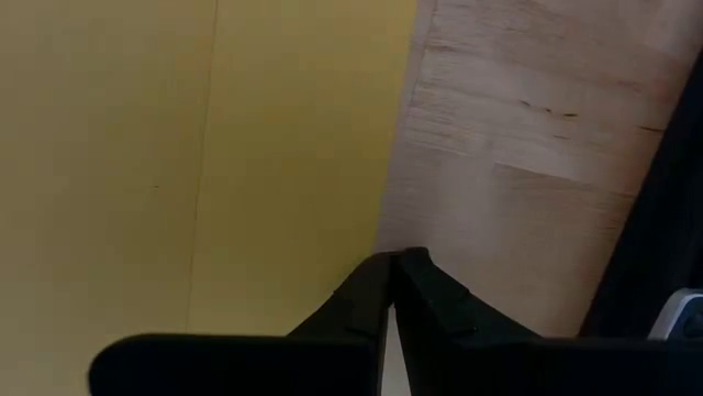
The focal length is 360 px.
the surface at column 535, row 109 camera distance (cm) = 10
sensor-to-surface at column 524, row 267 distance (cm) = 11
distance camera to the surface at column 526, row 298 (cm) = 11
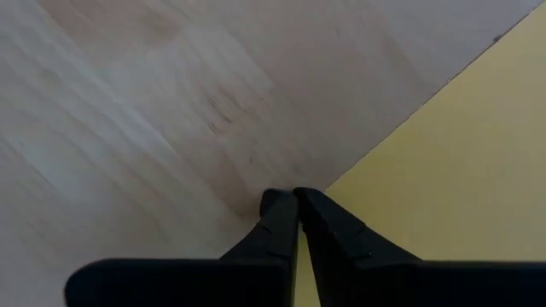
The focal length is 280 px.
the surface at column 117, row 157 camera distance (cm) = 9
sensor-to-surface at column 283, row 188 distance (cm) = 9
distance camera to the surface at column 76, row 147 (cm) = 9
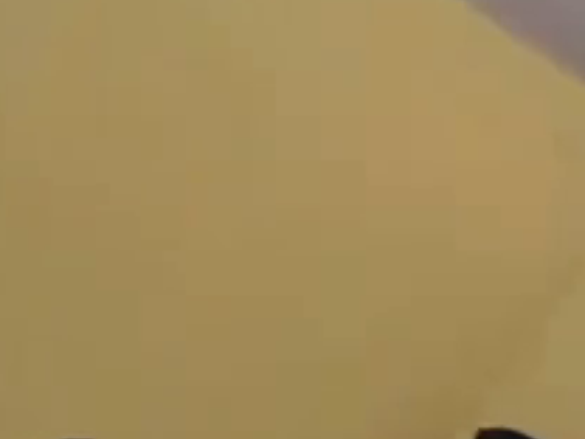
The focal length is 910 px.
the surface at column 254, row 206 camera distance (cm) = 24
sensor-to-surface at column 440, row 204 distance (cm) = 24
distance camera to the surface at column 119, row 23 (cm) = 25
